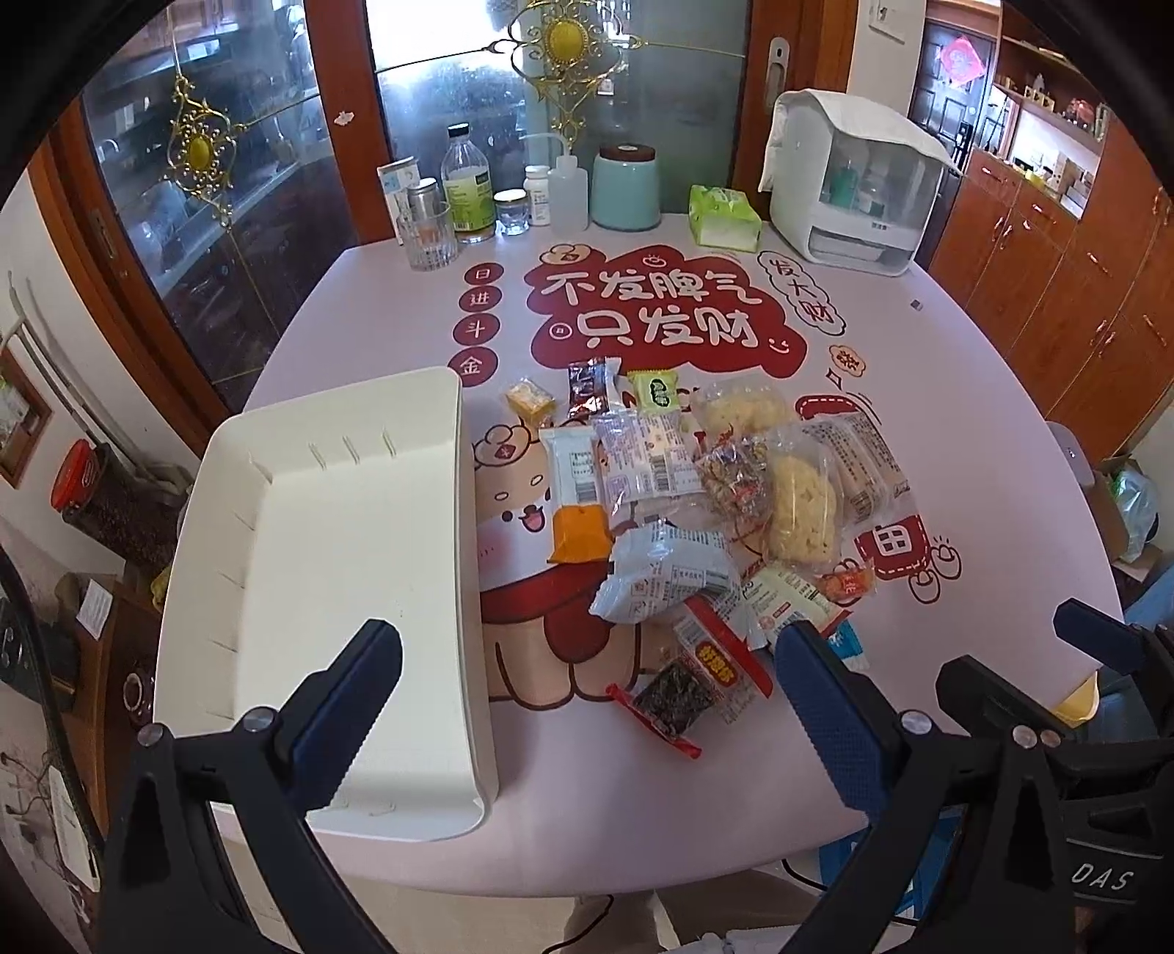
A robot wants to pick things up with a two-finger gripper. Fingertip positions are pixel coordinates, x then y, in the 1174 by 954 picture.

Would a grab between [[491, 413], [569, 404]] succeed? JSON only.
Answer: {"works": false, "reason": "blocked"}

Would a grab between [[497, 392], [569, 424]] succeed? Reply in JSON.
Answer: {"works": true}

